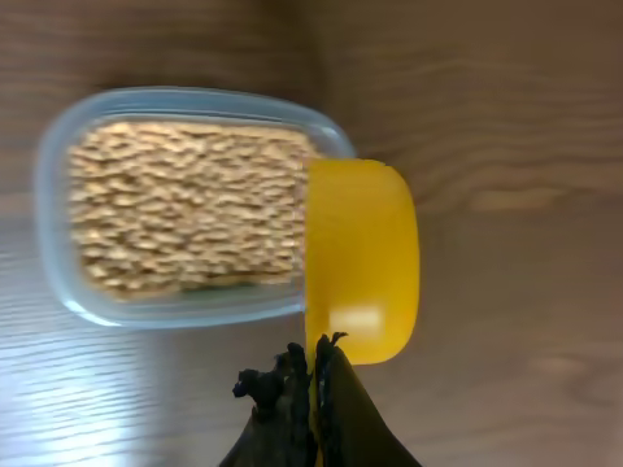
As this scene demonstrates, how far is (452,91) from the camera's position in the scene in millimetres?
343

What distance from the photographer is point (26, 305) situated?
9.93 inches

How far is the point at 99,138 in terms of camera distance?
0.669 ft

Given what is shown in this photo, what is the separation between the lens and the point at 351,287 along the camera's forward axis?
4.29 inches

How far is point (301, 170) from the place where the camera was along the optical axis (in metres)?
0.251

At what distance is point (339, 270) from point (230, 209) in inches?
5.65

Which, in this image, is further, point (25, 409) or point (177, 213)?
point (25, 409)

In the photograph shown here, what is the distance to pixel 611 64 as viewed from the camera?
408 millimetres

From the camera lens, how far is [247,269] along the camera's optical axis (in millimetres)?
251

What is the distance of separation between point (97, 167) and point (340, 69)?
0.180 metres

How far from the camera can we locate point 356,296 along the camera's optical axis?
0.109 metres

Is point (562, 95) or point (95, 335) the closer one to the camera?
point (95, 335)

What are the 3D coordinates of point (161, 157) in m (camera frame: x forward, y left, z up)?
(0.221, 0.080, 0.040)

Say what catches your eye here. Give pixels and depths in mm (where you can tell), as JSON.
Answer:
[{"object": "yellow scoop", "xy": [361, 253], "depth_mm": 111}, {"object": "clear tub", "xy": [53, 195]}]

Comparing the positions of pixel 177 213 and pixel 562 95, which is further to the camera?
pixel 562 95

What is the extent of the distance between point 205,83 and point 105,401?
0.225m

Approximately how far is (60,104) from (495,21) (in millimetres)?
331

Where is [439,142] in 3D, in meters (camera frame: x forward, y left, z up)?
(0.348, -0.105, 0.075)
